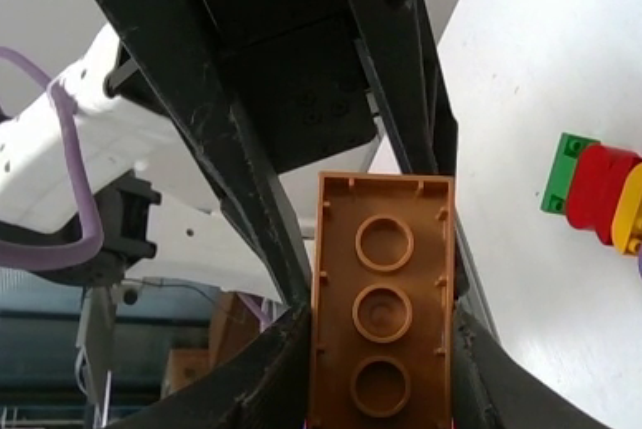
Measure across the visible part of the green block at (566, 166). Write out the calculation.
Physical span ≈ 6.2 cm
Edges: (545, 211), (580, 138)
Span in pixels = sqrt((580 - 545)^2 + (211 - 138)^2) = 81 px
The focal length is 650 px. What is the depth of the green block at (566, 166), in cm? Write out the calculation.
Distance = focal length * physical span / span in pixels = 650 * 6.2 / 81 = 49.8 cm
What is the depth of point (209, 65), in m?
0.171
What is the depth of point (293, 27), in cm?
19.5
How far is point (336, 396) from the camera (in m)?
0.139
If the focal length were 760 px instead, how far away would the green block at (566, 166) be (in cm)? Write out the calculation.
Distance = focal length * physical span / span in pixels = 760 * 6.2 / 81 = 58.2 cm
